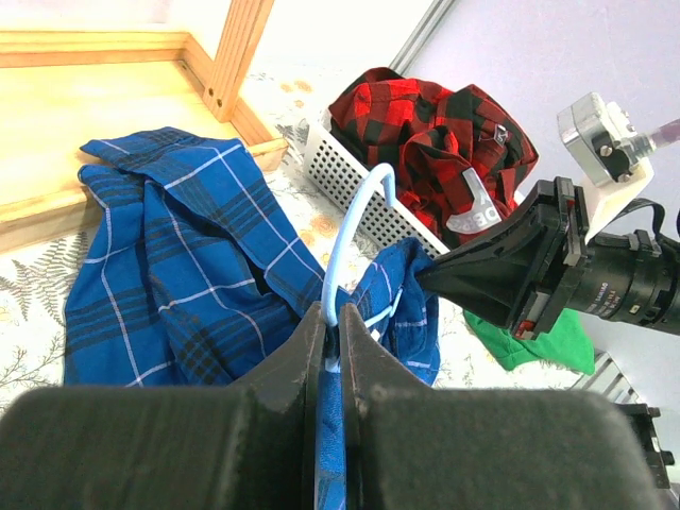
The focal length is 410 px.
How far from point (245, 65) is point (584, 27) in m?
0.565

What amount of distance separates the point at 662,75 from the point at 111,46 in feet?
2.558

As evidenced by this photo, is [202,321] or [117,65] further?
[117,65]

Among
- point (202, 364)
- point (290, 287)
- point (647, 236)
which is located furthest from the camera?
point (290, 287)

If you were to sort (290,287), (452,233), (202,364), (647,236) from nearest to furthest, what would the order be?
1. (647,236)
2. (202,364)
3. (290,287)
4. (452,233)

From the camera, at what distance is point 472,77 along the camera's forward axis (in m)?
0.830

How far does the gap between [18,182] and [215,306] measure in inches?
8.90

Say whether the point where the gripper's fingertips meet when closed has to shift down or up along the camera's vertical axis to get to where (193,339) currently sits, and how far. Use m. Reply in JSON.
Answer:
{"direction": "down", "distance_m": 0.048}

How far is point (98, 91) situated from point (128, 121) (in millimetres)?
52

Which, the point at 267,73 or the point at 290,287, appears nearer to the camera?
the point at 290,287

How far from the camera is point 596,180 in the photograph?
9.01 inches

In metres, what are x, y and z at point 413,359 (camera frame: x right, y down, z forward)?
(0.058, 0.080, 0.334)

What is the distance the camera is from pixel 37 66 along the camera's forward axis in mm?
471

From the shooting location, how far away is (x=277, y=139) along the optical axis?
1.746 ft

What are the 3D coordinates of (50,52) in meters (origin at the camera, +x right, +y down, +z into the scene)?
(-0.335, -0.239, 0.467)

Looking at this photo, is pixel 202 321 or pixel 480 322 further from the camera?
pixel 480 322

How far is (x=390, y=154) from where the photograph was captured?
53.6cm

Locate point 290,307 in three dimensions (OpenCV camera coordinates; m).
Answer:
(-0.052, 0.047, 0.416)

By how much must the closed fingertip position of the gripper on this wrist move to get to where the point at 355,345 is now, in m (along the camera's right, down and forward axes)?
(0.007, 0.002, -0.048)

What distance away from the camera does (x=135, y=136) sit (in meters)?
0.464

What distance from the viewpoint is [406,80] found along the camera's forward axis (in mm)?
533

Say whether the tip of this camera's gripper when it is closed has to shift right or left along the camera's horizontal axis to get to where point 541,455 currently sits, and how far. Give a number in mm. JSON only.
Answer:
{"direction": "right", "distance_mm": 19}

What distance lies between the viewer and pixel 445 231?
1.718ft

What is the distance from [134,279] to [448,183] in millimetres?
358

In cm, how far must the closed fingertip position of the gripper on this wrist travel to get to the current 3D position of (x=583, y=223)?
18.1

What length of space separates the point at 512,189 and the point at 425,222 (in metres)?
0.133

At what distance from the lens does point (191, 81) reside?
1.909 feet
